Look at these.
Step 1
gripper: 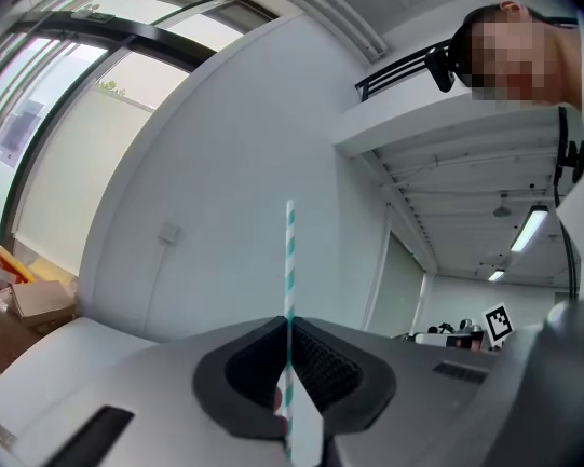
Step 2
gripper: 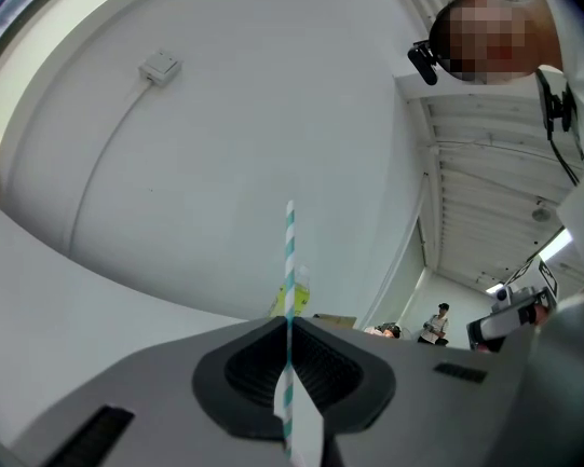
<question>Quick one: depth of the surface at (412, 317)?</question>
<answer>453.8 centimetres</answer>
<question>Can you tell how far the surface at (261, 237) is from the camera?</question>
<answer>53.3 centimetres</answer>
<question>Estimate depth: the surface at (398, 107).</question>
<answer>89.7 centimetres</answer>
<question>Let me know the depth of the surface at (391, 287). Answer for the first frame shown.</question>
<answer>280.5 centimetres</answer>
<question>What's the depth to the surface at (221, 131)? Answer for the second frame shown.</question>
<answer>37.8 centimetres</answer>
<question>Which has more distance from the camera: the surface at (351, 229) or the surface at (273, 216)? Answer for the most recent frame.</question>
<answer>the surface at (351, 229)</answer>
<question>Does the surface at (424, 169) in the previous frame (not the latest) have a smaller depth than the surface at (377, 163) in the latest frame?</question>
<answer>no</answer>
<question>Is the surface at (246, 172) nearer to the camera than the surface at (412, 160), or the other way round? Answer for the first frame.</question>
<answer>the surface at (246, 172)</answer>
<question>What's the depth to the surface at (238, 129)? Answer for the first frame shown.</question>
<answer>80.8 centimetres</answer>
